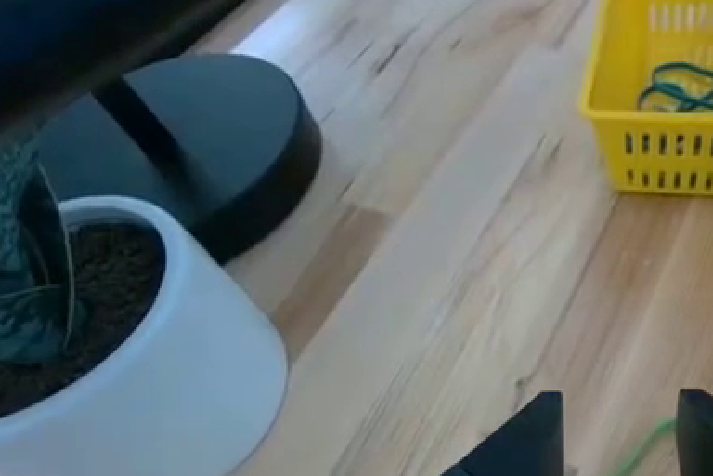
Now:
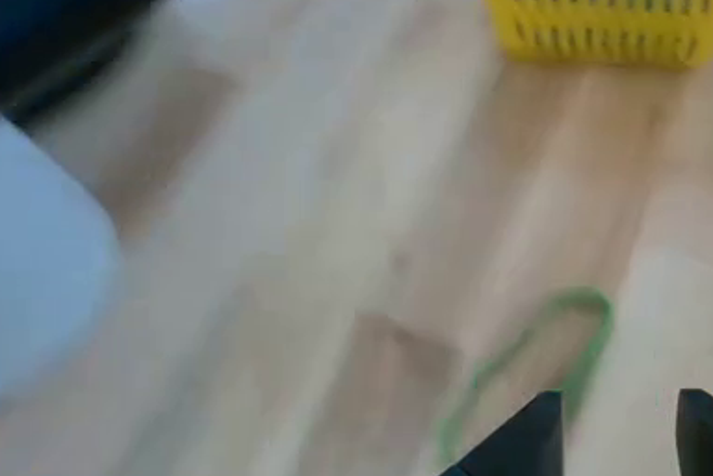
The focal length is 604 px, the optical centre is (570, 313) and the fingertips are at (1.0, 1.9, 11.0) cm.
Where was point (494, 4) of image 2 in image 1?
[608, 154]
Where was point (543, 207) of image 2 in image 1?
[651, 335]
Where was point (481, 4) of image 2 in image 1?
[597, 153]
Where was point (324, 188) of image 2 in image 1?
[455, 316]
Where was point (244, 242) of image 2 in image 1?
[387, 364]
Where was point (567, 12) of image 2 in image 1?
[673, 159]
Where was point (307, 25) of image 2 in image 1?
[446, 170]
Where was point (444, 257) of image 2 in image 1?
[560, 382]
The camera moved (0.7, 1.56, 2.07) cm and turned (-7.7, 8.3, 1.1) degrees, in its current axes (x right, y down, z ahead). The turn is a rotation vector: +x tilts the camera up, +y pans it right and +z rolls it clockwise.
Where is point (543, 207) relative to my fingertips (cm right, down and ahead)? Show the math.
In image 1: (651, 335)
Lens distortion: small
Corrected for the turn = (651, 335) rotated by (7.7, -8.3, -1.1) degrees = (563, 253)
Disparity in y = 253 − 207 = 46 px
Pixels from centre = 253 − 313 = -60 px
Depth = (focal length × move down − pixels from centre × move ahead) / disparity = (604 × 1.56 − (-60) × 2.07) / 46 = (942.24 − (-124.2)) / 46 = 1066.44 / 46 = 23.2 cm
Right of the camera = (x − centre x) × depth / focal length = (543 − 570) × 23.2 / 604 = -1.0 cm
Down from the camera = (y − centre y) × depth / focal length = (207 − 313) × 23.2 / 604 = -4.1 cm
Offset = (right, down, depth) − fingertips = (-1.0, -4.1, 23.2) − (1.0, 1.9, 11.0) = (-2.0, -6.0, 12.2) cm
Would the fingertips close on that exact spot? no
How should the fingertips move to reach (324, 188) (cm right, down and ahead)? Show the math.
In image 1: (455, 316)
Lens distortion: small
Corrected for the turn = (455, 316) rotated by (7.7, -8.3, -1.1) degrees = (359, 236)
Disparity in y = 236 − 188 = 48 px
Pixels from centre = 236 − 313 = -77 px
Depth = (focal length × move down − pixels from centre × move ahead) / disparity = (604 × 1.56 − (-77) × 2.07) / 48 = (942.24 − (-159.39)) / 48 = 1101.63 / 48 = 23.0 cm
Right of the camera = (x − centre x) × depth / focal length = (324 − 570) × 23.0 / 604 = -9.4 cm
Down from the camera = (y − centre y) × depth / focal length = (188 − 313) × 23.0 / 604 = -4.8 cm
Offset = (right, down, depth) − fingertips = (-9.4, -4.8, 23.0) − (1.0, 1.9, 11.0) = (-10.4, -6.7, 12.0) cm
Would the fingertips close on that exact spot? no
